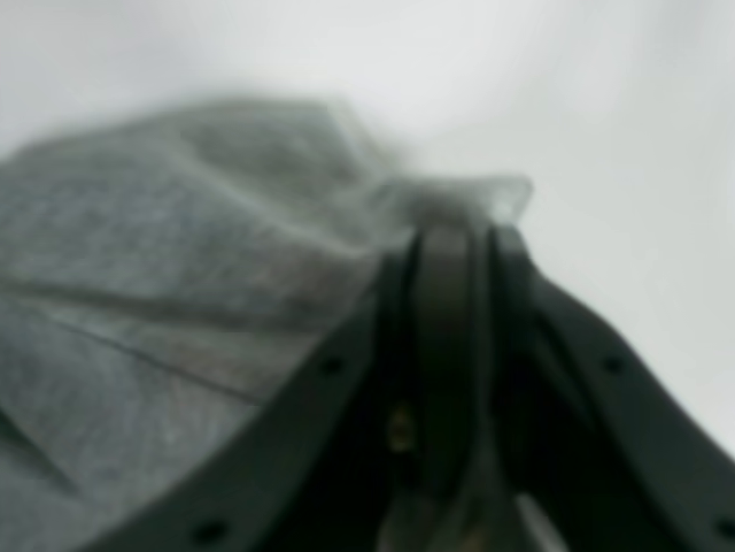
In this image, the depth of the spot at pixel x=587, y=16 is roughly 0.20 m.
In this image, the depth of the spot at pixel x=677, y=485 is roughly 0.06 m.
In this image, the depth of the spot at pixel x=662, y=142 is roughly 0.20 m.
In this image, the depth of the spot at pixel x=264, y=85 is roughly 0.21 m.
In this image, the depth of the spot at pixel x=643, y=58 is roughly 0.20 m.
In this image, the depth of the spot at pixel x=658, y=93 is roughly 0.20 m.
